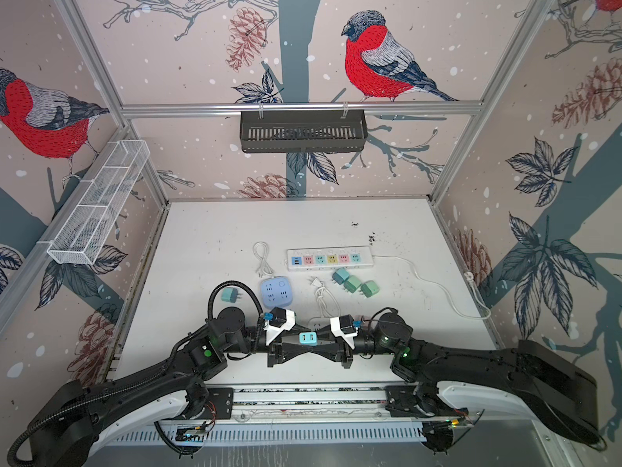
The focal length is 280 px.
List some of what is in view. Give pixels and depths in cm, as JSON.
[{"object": "white multicolour power strip", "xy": [331, 258], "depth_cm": 100.6}, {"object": "white cable of blue cube", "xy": [261, 249], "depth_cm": 106.5}, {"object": "dark teal charger plug", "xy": [341, 274], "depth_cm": 96.9}, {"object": "aluminium front rail", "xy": [283, 404], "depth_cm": 76.1}]
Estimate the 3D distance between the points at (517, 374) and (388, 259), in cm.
59.2
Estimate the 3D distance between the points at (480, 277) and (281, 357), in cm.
78.8
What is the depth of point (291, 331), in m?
0.691
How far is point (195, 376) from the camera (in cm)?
56.0
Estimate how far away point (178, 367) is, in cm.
55.1
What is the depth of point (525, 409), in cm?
44.9
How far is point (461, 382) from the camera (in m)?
0.550
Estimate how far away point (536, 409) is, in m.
0.435
